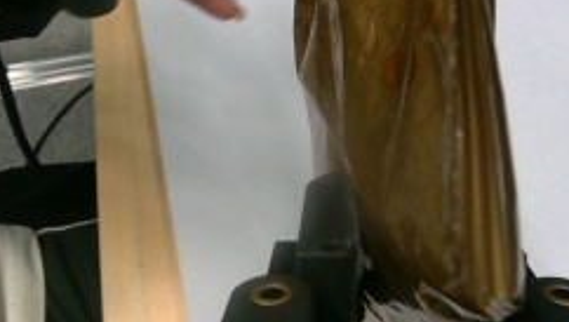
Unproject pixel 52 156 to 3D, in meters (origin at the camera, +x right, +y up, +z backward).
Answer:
(-0.523, 0.009, -1.224)

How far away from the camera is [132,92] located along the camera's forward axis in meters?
0.441

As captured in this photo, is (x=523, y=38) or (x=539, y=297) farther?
(x=523, y=38)

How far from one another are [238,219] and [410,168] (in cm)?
28.4

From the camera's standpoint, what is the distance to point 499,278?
0.191ft

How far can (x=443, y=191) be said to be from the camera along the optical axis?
63 mm

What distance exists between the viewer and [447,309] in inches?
2.56

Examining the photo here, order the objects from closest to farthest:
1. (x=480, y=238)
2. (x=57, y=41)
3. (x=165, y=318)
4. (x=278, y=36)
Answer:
(x=480, y=238) → (x=165, y=318) → (x=278, y=36) → (x=57, y=41)

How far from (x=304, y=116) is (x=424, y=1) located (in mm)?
329

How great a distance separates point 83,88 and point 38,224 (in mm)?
1004

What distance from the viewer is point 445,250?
62 mm

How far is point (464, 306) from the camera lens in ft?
0.202

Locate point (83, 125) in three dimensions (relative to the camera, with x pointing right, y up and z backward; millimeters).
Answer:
(-468, 81, -1262)

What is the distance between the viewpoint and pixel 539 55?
1.353 ft

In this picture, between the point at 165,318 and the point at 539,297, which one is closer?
the point at 539,297

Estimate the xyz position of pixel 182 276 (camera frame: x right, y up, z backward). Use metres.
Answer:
(-0.064, -0.073, -0.326)

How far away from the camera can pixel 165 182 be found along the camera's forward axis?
37.8 centimetres

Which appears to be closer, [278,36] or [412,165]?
[412,165]

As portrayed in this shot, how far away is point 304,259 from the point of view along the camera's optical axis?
7.5 cm

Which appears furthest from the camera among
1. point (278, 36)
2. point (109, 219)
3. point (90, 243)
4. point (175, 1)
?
point (175, 1)

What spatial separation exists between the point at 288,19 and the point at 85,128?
3.022 feet

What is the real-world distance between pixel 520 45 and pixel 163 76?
30.0 cm

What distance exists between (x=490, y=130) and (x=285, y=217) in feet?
0.944
